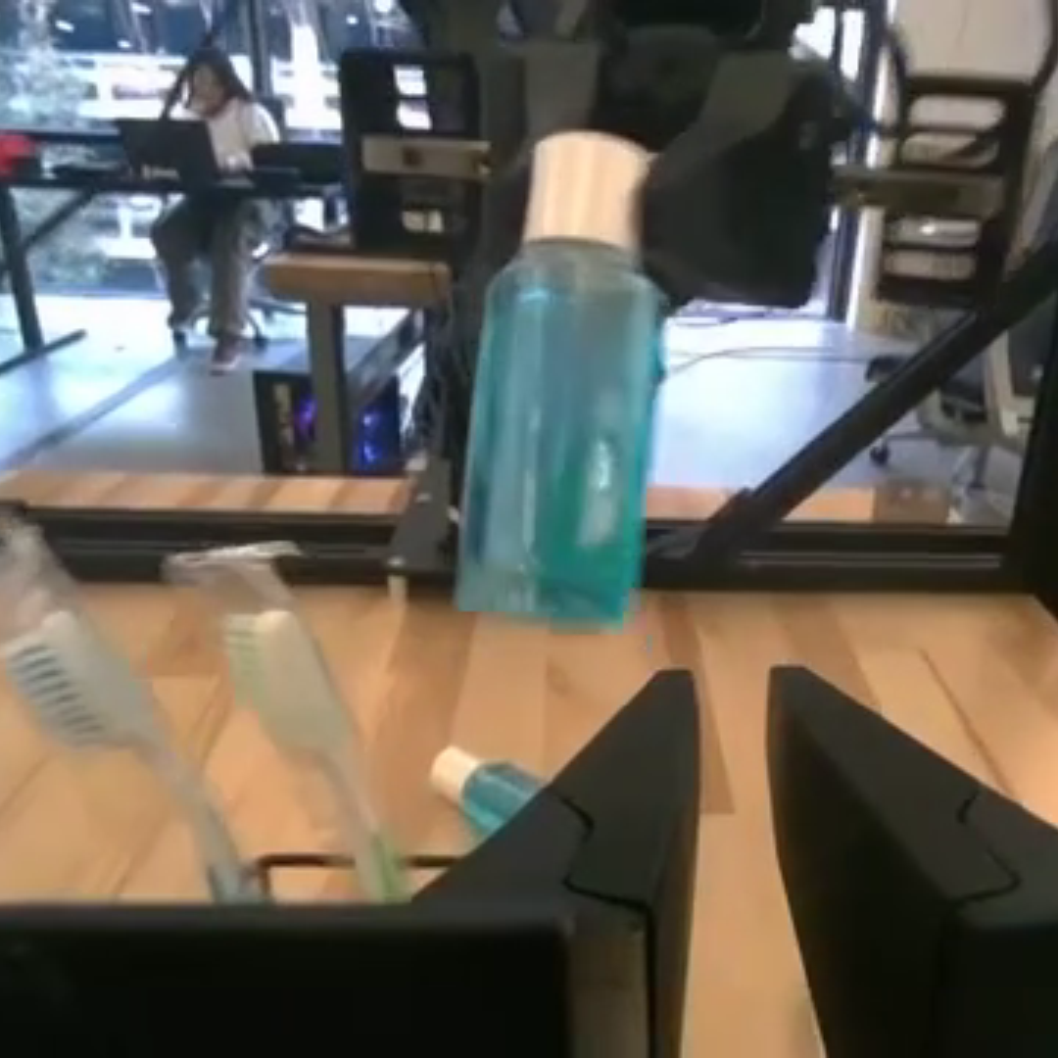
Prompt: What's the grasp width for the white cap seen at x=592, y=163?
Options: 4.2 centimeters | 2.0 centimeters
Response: 2.0 centimeters

